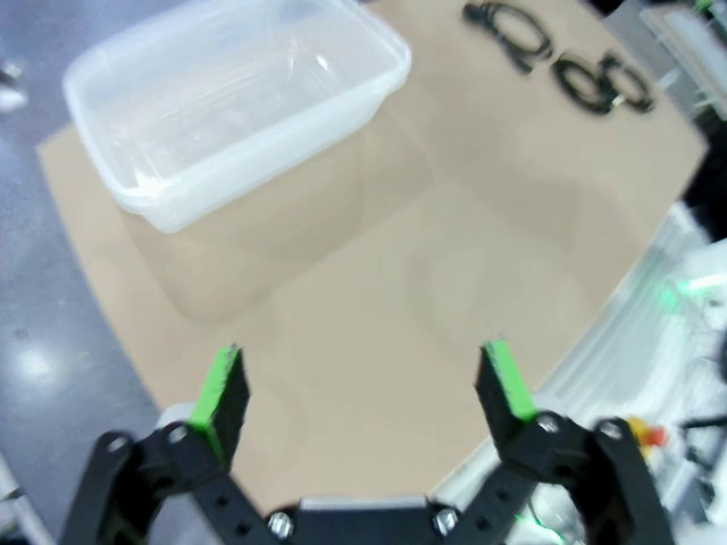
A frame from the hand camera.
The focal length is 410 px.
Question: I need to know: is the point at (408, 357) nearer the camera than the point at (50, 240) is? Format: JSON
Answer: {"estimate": true}

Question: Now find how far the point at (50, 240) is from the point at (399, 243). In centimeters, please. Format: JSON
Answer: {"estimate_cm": 133.8}

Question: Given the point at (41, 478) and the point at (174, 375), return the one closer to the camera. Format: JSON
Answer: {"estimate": "point at (174, 375)"}

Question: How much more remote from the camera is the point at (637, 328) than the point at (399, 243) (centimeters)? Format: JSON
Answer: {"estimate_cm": 23.6}

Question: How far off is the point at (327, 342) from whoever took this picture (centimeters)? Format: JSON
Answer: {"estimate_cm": 40.6}

